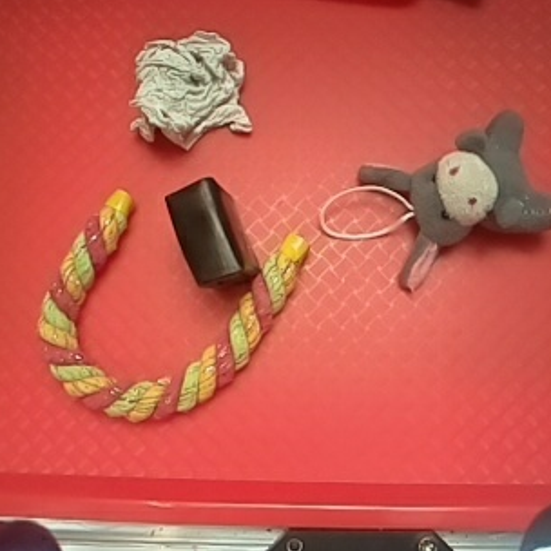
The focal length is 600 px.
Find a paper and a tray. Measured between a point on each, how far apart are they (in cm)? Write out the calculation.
Paper: pixel (191, 86), depth ≈ 28.0 cm
Tray: pixel (521, 428), depth ≈ 28.2 cm
Gap in the image plane ≈ 22.5 cm
Depth gap = 28.2 - 28.0 = 0.2 cm
Straight-line distance = √(gap in the image plane² + depth gap²) = √(22.5² + 0.2²) = 22.5 cm
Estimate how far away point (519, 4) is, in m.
0.302
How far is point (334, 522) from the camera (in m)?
0.269
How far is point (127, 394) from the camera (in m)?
0.277
